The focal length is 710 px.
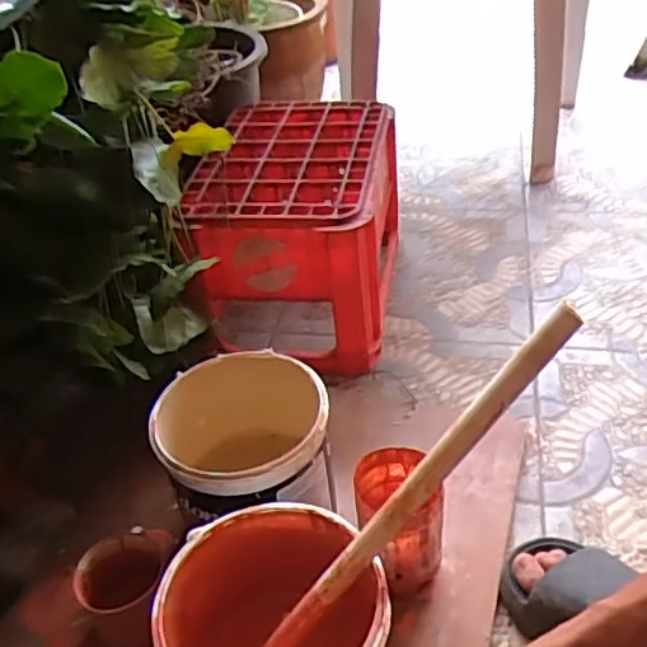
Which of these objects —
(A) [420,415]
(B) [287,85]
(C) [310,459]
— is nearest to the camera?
(C) [310,459]

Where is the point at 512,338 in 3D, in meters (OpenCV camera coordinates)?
(0.282, 0.023, 1.056)

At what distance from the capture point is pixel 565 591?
25.93 inches

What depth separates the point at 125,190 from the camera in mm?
780

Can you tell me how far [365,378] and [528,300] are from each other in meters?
0.313

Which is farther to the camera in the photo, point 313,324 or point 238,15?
point 238,15

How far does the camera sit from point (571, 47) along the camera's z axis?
4.987ft

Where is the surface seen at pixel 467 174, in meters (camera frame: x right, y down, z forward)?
(0.298, -0.309, 1.475)

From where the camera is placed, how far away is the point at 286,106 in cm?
116.9

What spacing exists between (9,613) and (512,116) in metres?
1.352

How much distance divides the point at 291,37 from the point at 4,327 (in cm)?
94.7

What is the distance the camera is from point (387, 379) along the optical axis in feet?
3.307

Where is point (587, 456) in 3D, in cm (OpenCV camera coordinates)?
(33.0, 16.6, 88.2)

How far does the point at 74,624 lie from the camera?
2.466 feet

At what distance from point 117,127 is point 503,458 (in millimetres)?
602

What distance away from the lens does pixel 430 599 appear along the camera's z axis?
74.1 cm

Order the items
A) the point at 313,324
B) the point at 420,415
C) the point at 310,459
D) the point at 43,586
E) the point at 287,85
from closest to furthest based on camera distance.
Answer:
the point at 310,459 < the point at 43,586 < the point at 420,415 < the point at 313,324 < the point at 287,85

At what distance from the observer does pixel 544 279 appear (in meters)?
1.169

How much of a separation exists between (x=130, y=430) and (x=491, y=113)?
41.88 inches

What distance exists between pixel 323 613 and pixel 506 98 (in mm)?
1267

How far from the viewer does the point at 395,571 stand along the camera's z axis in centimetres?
71.3

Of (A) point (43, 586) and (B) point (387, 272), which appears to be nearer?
(A) point (43, 586)

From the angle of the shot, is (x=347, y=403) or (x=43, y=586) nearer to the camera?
(x=43, y=586)
